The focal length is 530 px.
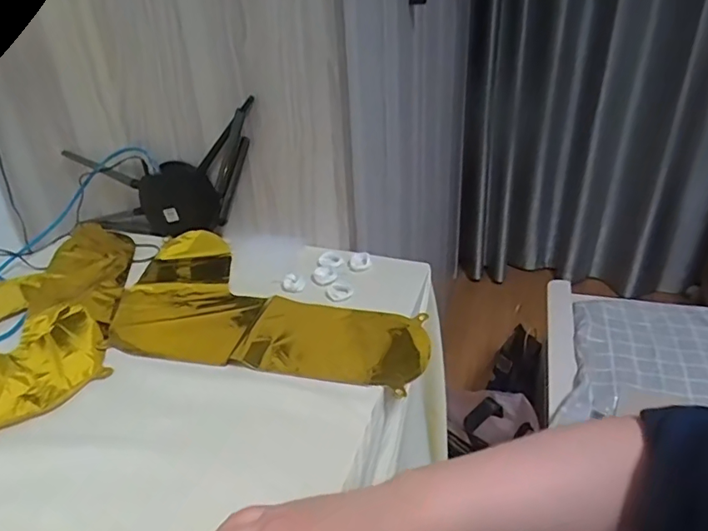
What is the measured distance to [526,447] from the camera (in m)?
0.404

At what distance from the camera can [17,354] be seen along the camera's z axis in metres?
0.553

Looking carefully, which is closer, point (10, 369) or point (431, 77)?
point (10, 369)

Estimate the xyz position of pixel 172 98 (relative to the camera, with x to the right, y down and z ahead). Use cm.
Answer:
(-23.9, -21.9, 69.6)

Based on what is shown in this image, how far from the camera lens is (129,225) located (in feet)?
2.654

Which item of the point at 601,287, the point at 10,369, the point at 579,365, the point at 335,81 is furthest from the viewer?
the point at 601,287

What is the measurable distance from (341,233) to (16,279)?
432mm

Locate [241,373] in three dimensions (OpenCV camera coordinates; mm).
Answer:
(-107, 103, 509)

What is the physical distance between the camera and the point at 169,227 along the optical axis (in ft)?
2.493

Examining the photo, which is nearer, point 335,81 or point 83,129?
point 335,81

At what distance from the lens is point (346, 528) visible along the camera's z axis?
328mm

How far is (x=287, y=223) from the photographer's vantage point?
2.386ft

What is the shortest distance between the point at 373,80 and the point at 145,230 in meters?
0.401

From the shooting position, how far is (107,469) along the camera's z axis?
0.419 metres

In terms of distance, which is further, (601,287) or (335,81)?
(601,287)

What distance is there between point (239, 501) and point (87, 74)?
614mm

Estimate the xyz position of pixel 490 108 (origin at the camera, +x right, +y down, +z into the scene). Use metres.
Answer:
(0.415, -0.478, 1.616)

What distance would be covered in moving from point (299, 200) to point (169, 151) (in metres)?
0.196

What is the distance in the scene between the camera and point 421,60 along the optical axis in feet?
3.215

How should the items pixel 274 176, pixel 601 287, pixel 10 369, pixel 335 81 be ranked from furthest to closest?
pixel 601 287 > pixel 274 176 > pixel 335 81 > pixel 10 369

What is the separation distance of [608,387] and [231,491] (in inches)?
31.57

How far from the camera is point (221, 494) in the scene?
15.94 inches

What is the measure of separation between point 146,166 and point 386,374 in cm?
46.5
